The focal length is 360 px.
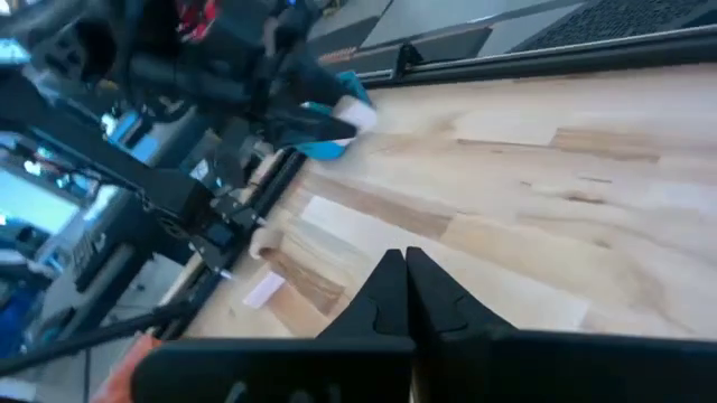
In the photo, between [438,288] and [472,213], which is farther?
[472,213]

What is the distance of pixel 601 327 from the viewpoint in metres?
0.247

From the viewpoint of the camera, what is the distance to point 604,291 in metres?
0.257

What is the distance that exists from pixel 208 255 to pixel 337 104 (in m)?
0.442

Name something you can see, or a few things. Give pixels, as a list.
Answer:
- teal tray (327,146)

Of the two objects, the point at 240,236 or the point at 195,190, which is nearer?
the point at 195,190

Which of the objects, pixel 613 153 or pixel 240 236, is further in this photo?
pixel 240 236

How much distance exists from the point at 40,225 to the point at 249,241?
12.816ft

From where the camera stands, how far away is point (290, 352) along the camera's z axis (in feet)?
0.113

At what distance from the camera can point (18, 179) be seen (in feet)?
10.608

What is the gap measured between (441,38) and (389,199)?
86.17 inches

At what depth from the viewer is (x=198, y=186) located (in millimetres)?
589

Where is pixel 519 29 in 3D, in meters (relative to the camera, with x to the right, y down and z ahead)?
(0.816, -0.906, 1.865)

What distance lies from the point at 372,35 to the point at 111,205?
272.9 centimetres

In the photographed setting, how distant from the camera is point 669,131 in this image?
0.288 meters

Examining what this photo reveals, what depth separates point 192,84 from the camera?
306 mm

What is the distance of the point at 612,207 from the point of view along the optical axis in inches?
11.24

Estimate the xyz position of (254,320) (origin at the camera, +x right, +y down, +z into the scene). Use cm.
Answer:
(-15.6, 17.0, 52.6)
